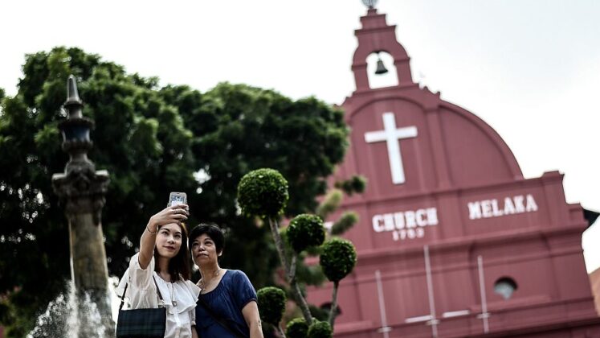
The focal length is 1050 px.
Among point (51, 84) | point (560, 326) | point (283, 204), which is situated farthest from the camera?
point (560, 326)

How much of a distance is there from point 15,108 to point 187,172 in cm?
297

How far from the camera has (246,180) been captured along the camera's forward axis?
9441 mm

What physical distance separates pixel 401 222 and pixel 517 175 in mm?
3122

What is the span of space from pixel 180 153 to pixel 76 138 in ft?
20.8

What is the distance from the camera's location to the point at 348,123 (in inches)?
1027

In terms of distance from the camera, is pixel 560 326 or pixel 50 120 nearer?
pixel 50 120

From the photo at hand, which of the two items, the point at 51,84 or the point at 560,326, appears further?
the point at 560,326

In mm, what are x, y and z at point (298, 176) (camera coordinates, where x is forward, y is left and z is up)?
(19391, 30, -141)

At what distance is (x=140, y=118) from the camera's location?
1699cm

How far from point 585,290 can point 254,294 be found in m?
22.5

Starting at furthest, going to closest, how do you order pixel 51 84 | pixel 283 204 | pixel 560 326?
pixel 560 326 → pixel 51 84 → pixel 283 204

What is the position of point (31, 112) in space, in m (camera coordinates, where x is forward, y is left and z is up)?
(17.39, 4.43, 0.93)

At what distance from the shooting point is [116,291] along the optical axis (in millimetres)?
4201

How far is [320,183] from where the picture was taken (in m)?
19.5

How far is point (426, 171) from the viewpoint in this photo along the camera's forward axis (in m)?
26.4

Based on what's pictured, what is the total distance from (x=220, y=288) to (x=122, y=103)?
13.1 m

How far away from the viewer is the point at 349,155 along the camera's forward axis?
25945mm

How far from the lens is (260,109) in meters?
19.4

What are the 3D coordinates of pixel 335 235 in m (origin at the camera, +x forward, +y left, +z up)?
(22.62, -0.76, -1.42)

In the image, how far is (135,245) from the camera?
17.8 meters

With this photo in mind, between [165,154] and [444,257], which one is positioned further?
[444,257]

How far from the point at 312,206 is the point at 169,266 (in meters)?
15.1
